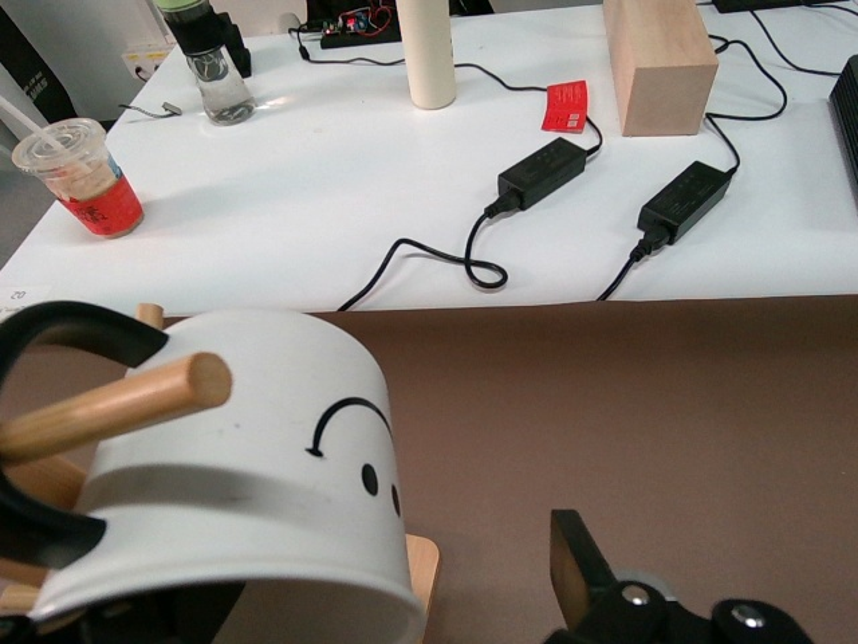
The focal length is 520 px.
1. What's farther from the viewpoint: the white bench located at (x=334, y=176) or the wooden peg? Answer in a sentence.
Of the white bench and the wooden peg, the camera is farther from the white bench.
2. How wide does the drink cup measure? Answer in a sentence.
In reality, the drink cup is 8.5 cm wide.
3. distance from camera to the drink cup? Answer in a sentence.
The estimated depth of the drink cup from the camera is 59.4 cm.
